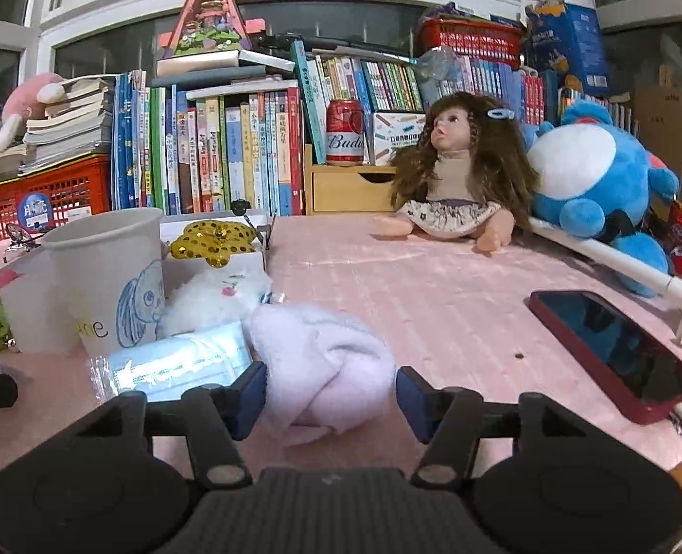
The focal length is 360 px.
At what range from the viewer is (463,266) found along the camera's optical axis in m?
0.369

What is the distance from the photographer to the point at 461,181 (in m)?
0.465

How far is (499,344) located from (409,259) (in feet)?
0.597

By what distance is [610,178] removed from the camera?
1.034 ft

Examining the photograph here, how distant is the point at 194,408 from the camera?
0.259 feet

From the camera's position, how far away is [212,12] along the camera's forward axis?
1.848 ft

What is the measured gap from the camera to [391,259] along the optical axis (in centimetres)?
39.0

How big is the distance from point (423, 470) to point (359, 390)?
9.6 centimetres

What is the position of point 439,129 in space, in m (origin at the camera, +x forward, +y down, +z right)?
(0.469, -0.207, 0.139)

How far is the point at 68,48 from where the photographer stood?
0.624 meters

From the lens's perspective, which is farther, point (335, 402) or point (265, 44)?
point (265, 44)

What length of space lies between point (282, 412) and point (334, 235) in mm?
371

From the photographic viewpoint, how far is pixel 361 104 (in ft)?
2.073

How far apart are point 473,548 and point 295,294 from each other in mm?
275

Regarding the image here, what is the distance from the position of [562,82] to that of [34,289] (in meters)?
0.891

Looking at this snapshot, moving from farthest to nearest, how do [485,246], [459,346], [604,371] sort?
[485,246]
[459,346]
[604,371]

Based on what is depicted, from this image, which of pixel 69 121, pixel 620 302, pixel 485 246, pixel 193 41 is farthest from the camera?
pixel 193 41

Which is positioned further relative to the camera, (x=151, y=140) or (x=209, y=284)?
(x=151, y=140)

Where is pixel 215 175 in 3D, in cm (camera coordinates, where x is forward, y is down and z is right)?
(62.0, -18.7, -22.9)

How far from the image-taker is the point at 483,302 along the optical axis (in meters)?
0.288

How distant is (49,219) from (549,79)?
41.71 inches

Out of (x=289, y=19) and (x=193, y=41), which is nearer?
(x=193, y=41)

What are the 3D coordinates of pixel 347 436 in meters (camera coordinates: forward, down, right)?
(0.154, 0.072, 0.003)
